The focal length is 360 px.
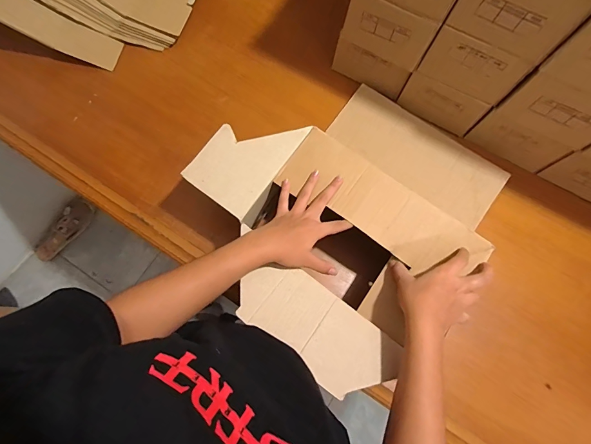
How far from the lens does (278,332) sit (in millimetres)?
438

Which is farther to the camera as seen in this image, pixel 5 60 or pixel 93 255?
pixel 93 255

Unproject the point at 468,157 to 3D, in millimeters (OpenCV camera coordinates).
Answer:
(314, -118, 690)

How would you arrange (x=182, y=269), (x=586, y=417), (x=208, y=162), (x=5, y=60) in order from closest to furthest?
(x=182, y=269)
(x=208, y=162)
(x=586, y=417)
(x=5, y=60)

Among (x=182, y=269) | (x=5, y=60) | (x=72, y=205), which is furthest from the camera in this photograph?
(x=72, y=205)

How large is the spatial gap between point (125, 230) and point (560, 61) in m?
1.33

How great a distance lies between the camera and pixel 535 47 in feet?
1.65

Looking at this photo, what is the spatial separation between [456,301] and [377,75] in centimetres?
42.8

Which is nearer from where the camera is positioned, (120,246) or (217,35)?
(217,35)

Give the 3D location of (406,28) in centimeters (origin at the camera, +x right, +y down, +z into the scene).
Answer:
(16.5, -29.0, 55.7)

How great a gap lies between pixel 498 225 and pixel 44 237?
4.744 feet

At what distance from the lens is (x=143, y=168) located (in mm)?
637

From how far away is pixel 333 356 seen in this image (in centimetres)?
44.2

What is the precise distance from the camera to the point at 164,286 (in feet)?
1.29

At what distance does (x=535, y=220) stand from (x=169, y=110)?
682 mm

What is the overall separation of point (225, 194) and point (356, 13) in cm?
35.2

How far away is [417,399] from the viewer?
1.307 feet

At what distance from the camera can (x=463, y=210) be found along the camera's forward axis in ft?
2.17

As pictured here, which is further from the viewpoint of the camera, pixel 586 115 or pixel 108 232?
pixel 108 232

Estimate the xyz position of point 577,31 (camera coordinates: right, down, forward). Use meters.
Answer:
(0.334, -0.227, 0.460)

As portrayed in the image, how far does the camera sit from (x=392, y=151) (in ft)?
2.29

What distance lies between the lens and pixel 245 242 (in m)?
0.44

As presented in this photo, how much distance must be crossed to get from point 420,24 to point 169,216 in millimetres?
494
